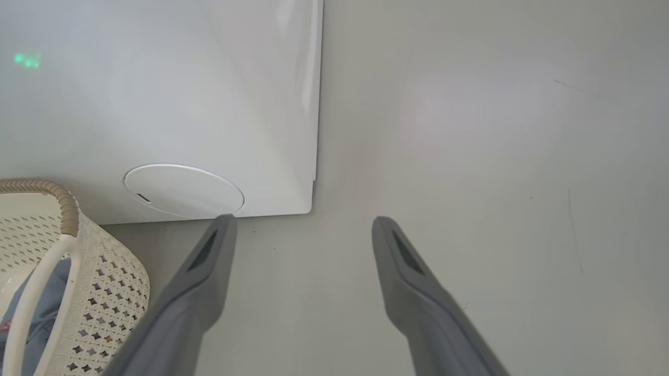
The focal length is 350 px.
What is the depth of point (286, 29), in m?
0.275
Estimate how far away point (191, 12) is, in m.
0.156
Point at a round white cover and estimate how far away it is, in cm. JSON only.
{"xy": [184, 190], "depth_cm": 30.5}
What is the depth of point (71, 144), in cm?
25.3
